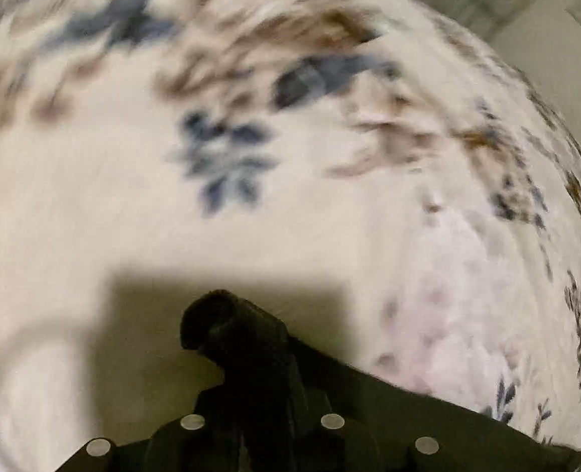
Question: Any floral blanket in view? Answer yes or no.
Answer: Yes.

